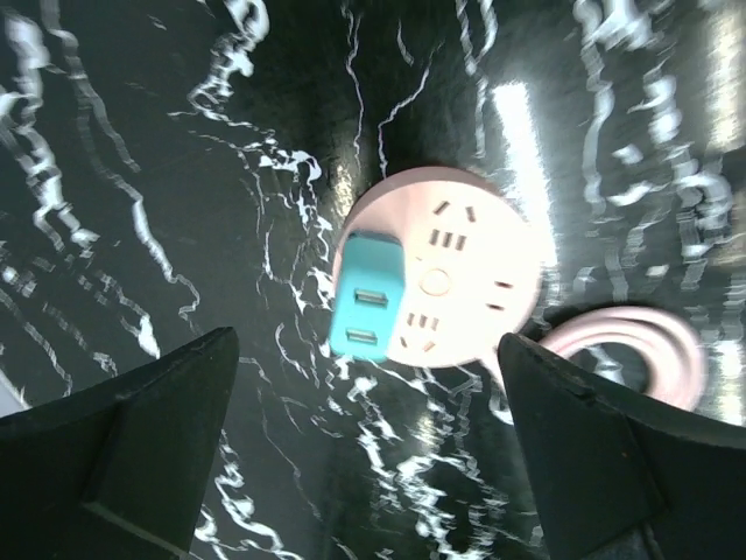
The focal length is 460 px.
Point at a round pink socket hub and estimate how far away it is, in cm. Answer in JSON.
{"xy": [472, 265], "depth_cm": 21.7}
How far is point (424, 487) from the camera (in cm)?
32.6
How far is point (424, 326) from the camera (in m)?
0.233
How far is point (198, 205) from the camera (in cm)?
24.1
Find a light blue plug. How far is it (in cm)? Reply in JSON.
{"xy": [368, 296], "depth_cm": 17.6}
